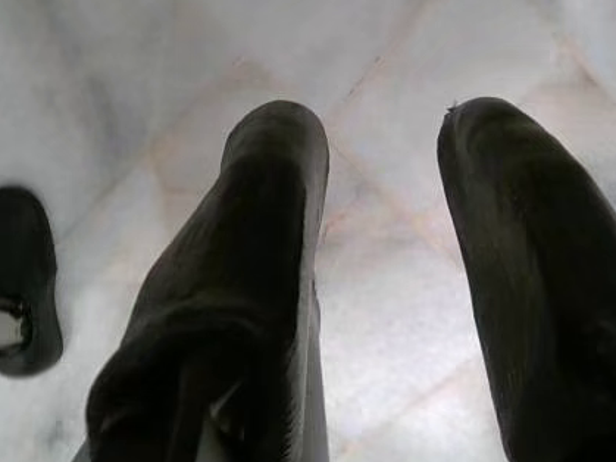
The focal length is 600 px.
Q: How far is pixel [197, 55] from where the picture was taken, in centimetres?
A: Pixel [197, 55] sits about 60.2 centimetres away.
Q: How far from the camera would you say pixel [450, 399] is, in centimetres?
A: Roughly 66.0 centimetres from the viewpoint.
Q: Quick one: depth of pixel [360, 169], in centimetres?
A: 62.0 centimetres from the camera.
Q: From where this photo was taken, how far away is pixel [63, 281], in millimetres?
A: It's 639 millimetres away.
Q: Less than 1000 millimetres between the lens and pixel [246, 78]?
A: yes
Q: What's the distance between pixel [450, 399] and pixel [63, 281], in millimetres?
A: Somewhere around 435 millimetres.
